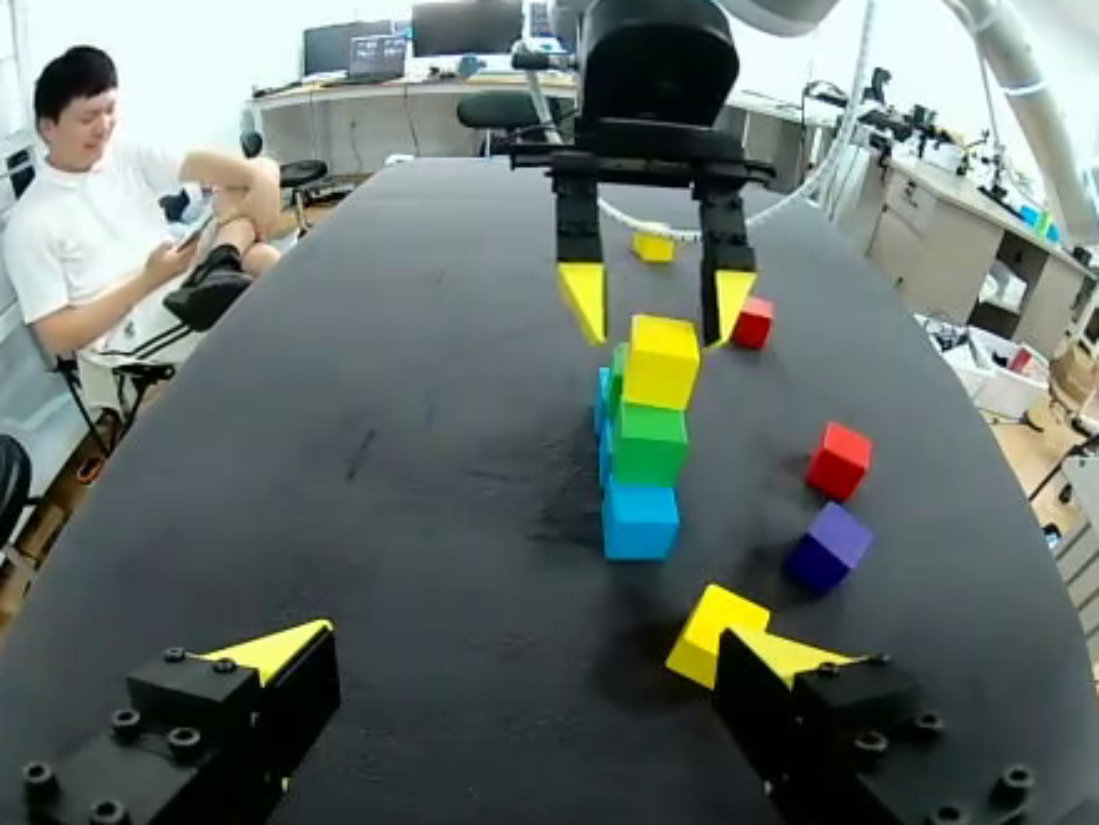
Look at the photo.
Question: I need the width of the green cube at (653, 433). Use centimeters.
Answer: approx. 3.1 centimeters

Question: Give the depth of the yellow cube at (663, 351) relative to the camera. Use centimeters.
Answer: approx. 21.9 centimeters

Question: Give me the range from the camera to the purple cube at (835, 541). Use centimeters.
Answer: approx. 22.0 centimeters

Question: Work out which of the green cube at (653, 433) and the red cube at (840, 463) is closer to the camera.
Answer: the green cube

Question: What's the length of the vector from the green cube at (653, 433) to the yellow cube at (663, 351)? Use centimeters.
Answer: approx. 3.6 centimeters

